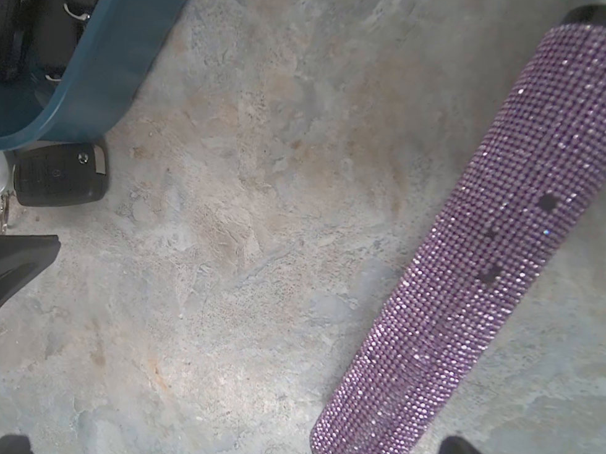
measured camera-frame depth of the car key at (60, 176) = 228 millimeters
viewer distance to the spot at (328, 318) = 218 millimeters
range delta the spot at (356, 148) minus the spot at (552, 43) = 47 millimeters
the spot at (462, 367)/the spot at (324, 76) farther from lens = the spot at (324, 76)
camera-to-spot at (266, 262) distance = 222 millimeters
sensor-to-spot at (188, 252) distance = 231 millimeters
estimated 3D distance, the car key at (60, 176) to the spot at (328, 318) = 172 millimeters
